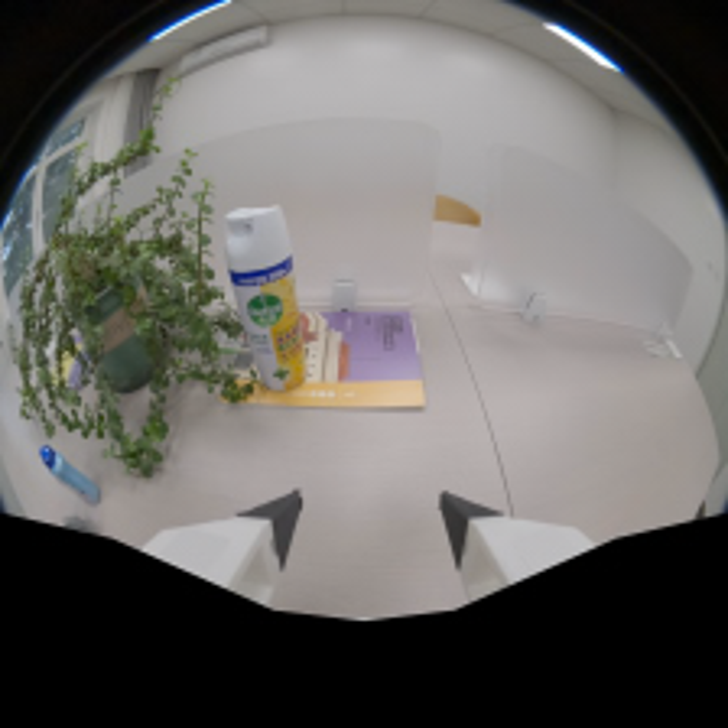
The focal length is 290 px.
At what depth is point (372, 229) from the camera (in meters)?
0.377

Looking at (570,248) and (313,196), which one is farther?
(570,248)

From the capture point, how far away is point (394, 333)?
41.0 centimetres

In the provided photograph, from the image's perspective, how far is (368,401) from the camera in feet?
1.083

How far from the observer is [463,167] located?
1.167 metres

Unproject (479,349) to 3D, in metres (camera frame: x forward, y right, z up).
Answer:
(0.408, 0.175, 0.025)

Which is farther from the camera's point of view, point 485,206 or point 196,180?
point 485,206

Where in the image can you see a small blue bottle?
(69, 472)

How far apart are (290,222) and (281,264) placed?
17.8 centimetres

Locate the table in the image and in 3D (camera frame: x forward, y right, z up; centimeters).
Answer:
(537,440), at (29.4, 21.4, -9.2)

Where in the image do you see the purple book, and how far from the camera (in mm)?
(378, 342), 397 mm

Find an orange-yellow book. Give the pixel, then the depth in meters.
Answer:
(391, 394), 0.336 meters

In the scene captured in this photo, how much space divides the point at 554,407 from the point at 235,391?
1.378 feet

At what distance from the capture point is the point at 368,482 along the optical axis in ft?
0.870

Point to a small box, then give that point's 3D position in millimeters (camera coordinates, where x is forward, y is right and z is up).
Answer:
(456,209), at (1214, 463, 784)

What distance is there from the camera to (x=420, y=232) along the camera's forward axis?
381 mm

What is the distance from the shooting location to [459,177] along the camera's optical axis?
1209 mm

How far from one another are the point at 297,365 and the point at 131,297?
23.8 centimetres

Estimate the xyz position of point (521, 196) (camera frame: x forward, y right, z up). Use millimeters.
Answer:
(326, 242, 261)

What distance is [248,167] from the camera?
296 mm

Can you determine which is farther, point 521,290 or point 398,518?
point 521,290

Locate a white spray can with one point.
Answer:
(264, 300)

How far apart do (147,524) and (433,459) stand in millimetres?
331
